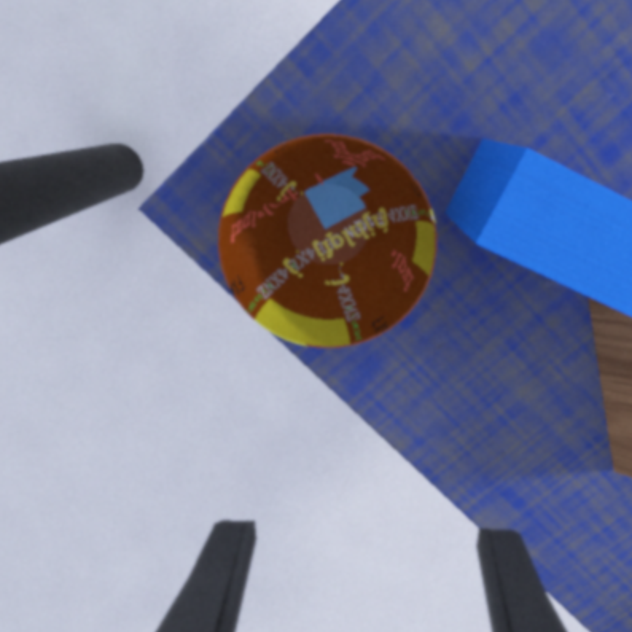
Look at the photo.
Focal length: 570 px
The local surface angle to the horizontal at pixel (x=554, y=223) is 0 degrees.
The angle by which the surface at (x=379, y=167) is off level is 63 degrees.
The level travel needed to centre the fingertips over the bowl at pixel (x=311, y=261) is 9 mm.
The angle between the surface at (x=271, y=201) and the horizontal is 51 degrees.
